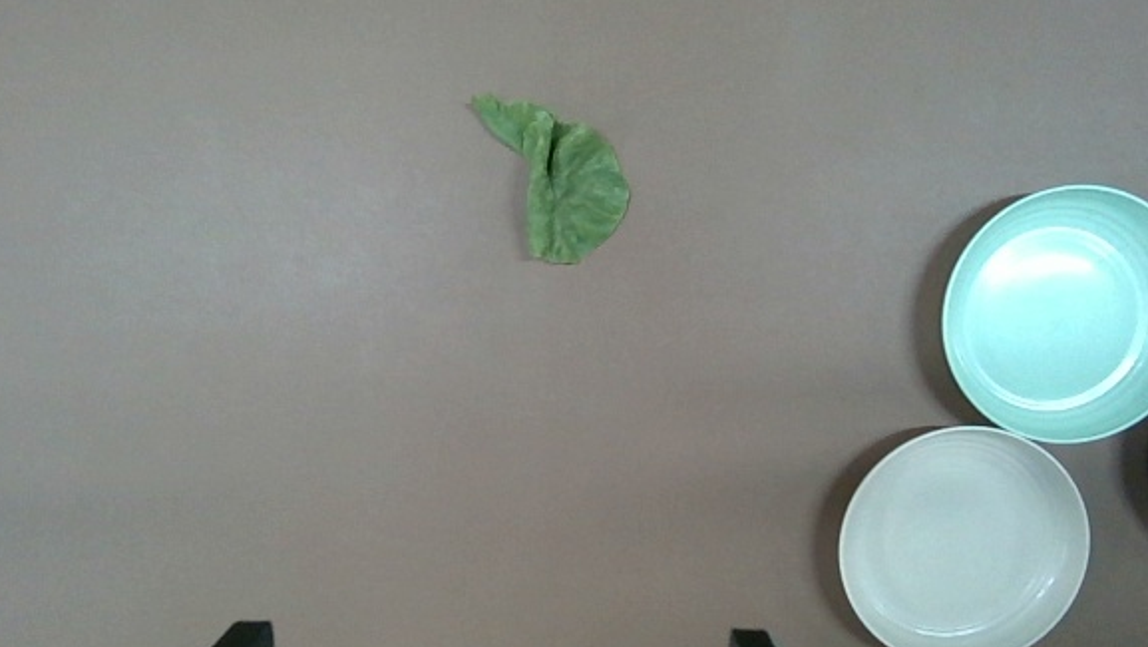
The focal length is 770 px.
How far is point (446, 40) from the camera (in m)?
0.599
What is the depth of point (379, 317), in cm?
62.1
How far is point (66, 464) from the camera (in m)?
0.638
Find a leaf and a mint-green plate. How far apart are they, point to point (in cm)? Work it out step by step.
Leaf: pixel (577, 188), depth: about 60.3 cm
Mint-green plate: pixel (1065, 291), depth: about 60.2 cm
Gap in the image plane: about 39.2 cm
Depth gap = 60.3 - 60.2 = 0.1 cm
Distance = sqrt(gap in the image plane^2 + depth gap^2) = sqrt(39.2^2 + 0.1^2) = 39.2 cm
